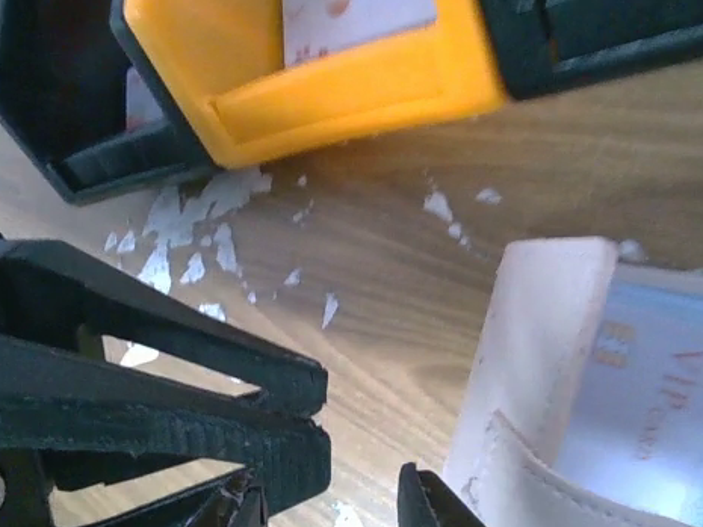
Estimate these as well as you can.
Along the viewing direction, how far away is the surface at (30, 53)? 0.30 metres
Along the viewing direction, how far away is the surface at (390, 50)? 0.18 metres
Along the viewing direction, how far away is the surface at (118, 406)? 0.10 metres
Along the viewing direction, how far away is the surface at (576, 499)? 0.10 metres
Along the viewing direction, how far away is the surface at (463, 255)? 0.21 metres
Along the viewing direction, how far away is the surface at (281, 192)? 0.26 metres
